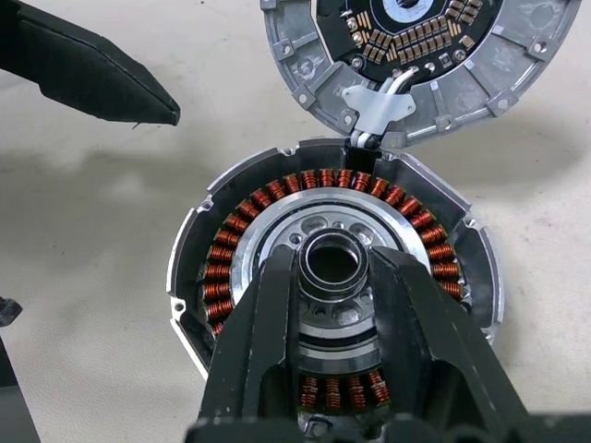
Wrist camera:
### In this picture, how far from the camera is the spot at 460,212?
11.7 centimetres

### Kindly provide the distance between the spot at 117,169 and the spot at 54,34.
6.3 centimetres

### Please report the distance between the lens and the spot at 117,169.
16.7 centimetres

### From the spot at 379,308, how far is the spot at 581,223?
10.4 centimetres

